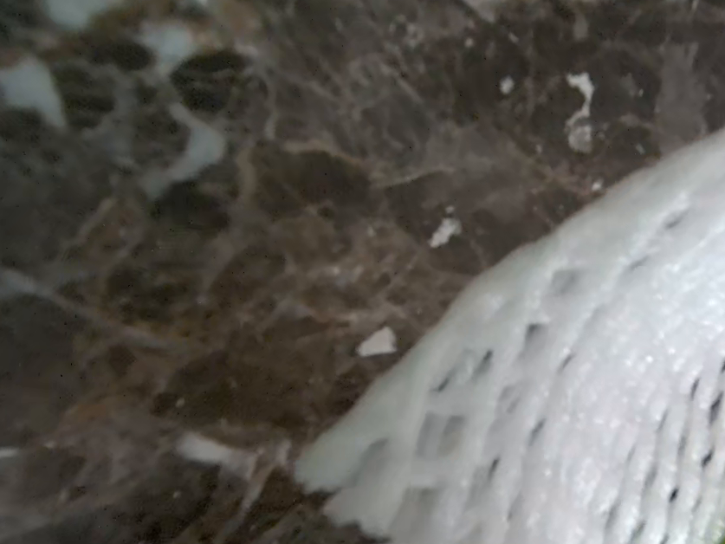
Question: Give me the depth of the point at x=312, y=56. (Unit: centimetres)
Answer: The point at x=312, y=56 appears at a camera distance of 8.8 centimetres.

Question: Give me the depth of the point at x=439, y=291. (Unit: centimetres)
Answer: The point at x=439, y=291 appears at a camera distance of 9.9 centimetres.

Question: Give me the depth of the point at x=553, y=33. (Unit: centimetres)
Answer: The point at x=553, y=33 appears at a camera distance of 9.4 centimetres.

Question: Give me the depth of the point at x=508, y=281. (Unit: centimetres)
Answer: The point at x=508, y=281 appears at a camera distance of 10.1 centimetres.

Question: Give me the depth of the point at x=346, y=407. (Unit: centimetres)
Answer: The point at x=346, y=407 appears at a camera distance of 10.0 centimetres.

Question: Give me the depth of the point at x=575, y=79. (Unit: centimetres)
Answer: The point at x=575, y=79 appears at a camera distance of 9.7 centimetres.

